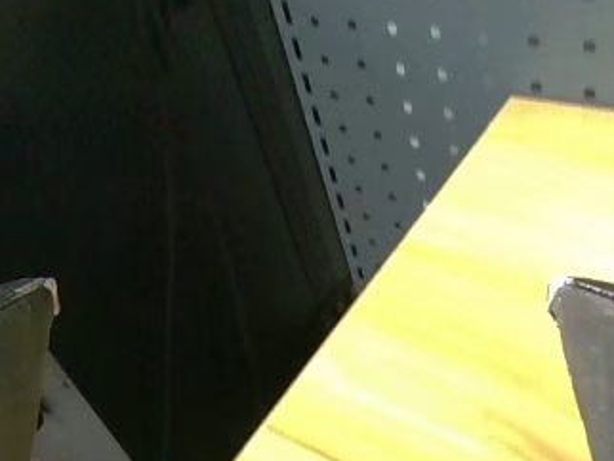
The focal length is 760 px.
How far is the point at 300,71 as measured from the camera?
1.670 ft

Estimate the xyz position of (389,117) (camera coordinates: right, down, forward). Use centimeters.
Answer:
(5.2, -7.2, 48.3)

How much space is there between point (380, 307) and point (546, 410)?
80mm

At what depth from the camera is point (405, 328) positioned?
29.5 cm

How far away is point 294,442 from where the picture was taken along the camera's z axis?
0.269 meters

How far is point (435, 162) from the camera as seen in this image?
1.598 feet

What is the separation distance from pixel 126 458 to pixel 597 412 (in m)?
0.650

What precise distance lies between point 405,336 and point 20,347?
218mm

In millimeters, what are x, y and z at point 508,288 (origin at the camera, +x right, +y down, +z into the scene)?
(77, 22, 296)

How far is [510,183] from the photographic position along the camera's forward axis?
34.3 cm

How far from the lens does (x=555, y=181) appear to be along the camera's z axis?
1.097ft

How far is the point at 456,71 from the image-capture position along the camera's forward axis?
1.368ft

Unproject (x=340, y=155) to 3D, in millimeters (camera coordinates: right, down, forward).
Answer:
(23, -53, 542)

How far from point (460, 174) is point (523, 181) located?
3.4 cm

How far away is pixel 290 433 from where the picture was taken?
0.272 m

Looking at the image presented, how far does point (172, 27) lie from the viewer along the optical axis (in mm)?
554
